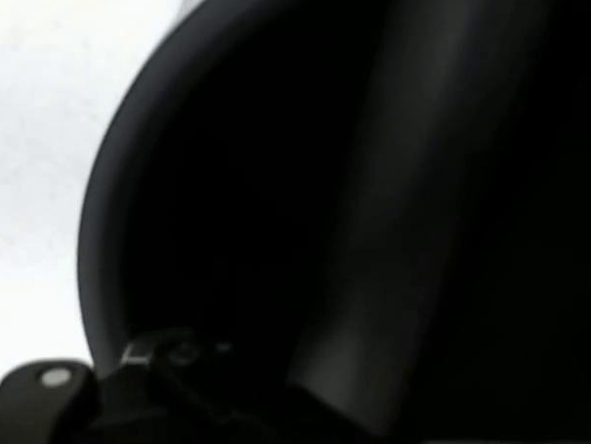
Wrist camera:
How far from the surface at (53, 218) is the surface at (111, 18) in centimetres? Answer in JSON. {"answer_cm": 9.0}
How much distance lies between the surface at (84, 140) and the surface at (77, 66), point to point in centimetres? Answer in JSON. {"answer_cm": 3.1}
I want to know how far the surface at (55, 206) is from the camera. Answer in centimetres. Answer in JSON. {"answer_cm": 30.2}
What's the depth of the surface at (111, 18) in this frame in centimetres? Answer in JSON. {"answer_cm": 26.8}
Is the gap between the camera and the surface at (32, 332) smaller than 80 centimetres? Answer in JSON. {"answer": true}
